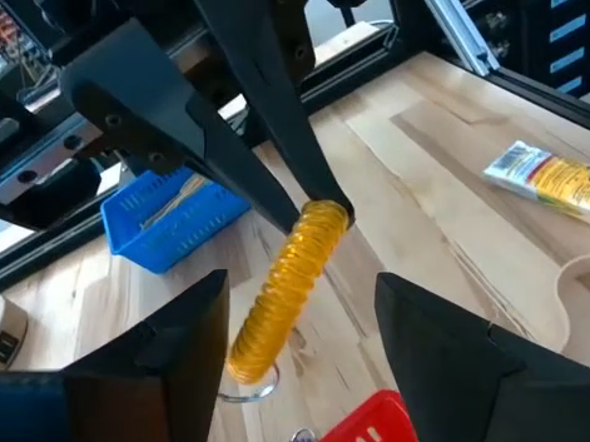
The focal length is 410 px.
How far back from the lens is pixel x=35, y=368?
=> About 38.6 cm.
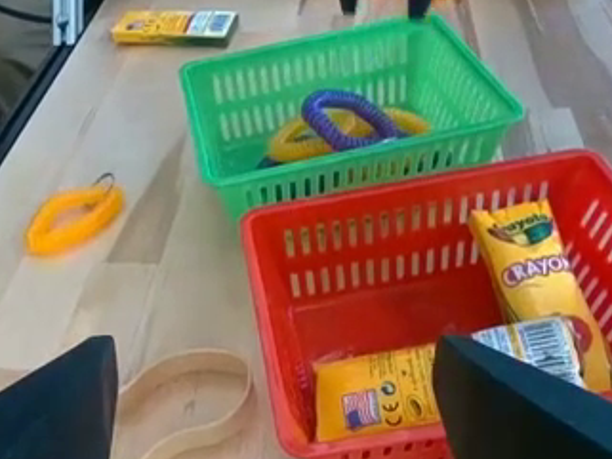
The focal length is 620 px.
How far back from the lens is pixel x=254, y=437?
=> About 25.0 cm.
